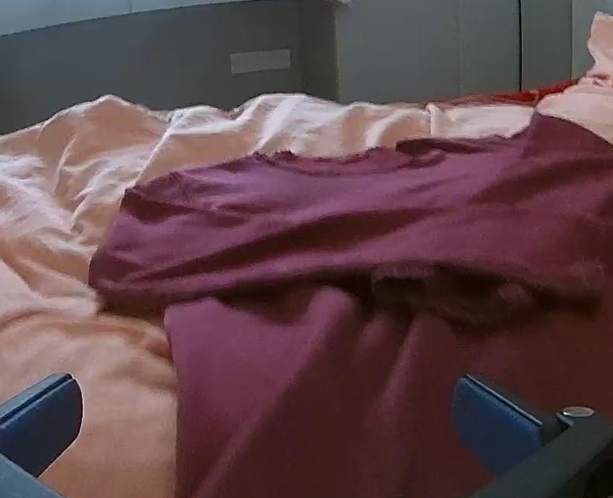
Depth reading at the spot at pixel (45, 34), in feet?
about 6.5 feet

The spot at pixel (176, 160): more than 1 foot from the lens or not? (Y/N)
Y

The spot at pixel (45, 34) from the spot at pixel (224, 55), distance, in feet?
about 2.4 feet

